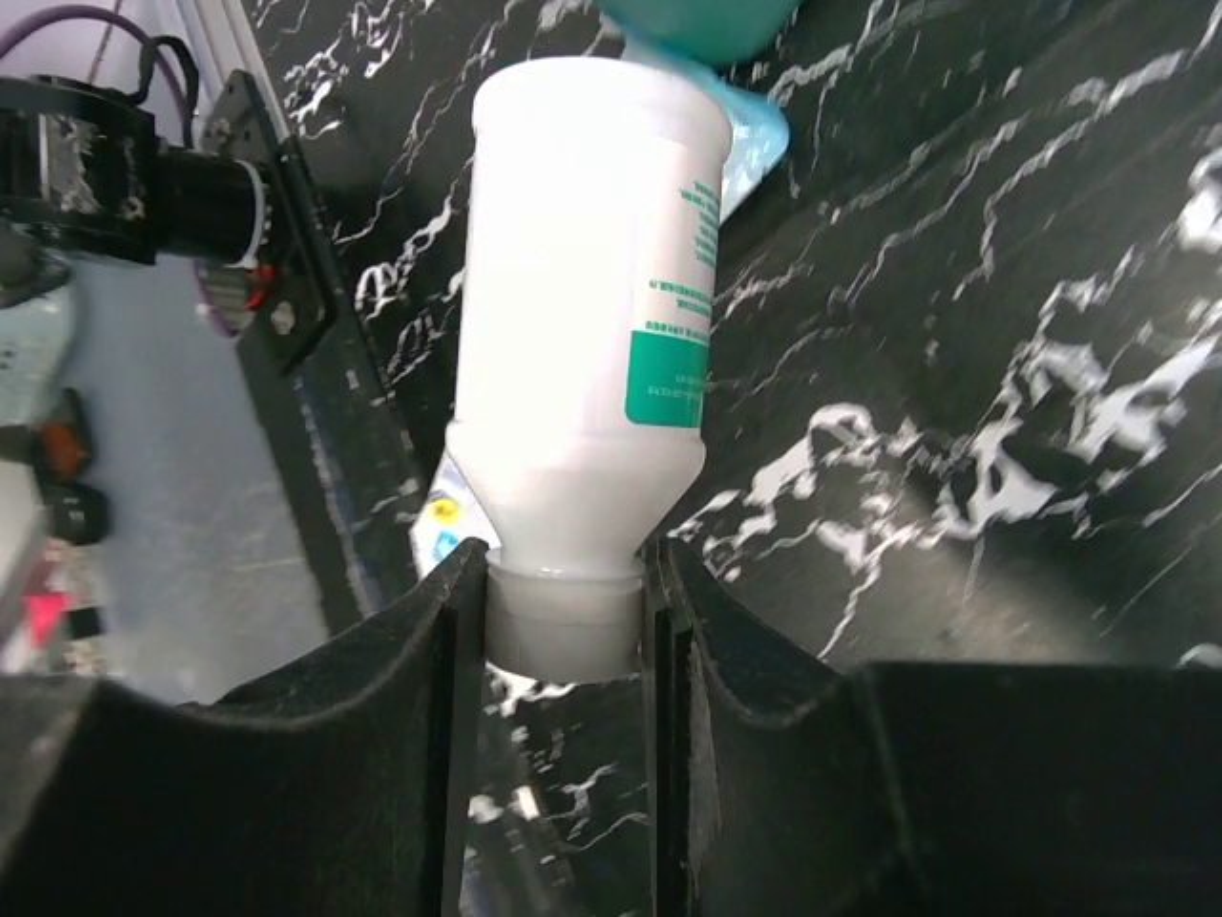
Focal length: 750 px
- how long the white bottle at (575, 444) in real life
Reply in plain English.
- Around 0.099 metres long.
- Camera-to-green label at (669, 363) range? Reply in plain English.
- About 0.120 metres from the camera.
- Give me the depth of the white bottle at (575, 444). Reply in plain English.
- About 0.116 metres from the camera.
